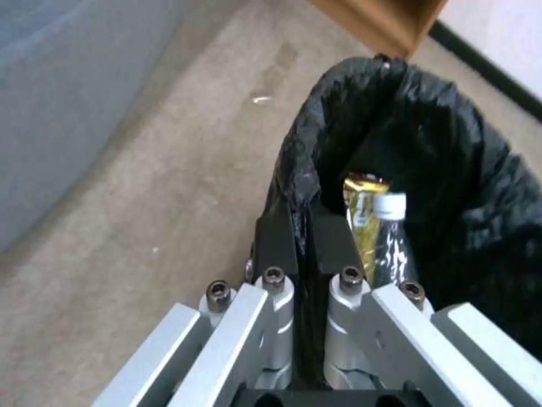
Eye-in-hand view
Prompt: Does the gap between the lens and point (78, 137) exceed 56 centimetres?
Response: no

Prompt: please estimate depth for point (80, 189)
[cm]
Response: 37.5

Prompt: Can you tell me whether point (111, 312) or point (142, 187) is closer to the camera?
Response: point (111, 312)

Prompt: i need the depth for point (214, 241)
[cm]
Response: 40.9

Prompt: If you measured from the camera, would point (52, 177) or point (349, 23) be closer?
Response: point (52, 177)

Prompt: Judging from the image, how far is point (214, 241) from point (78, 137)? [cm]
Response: 19.8

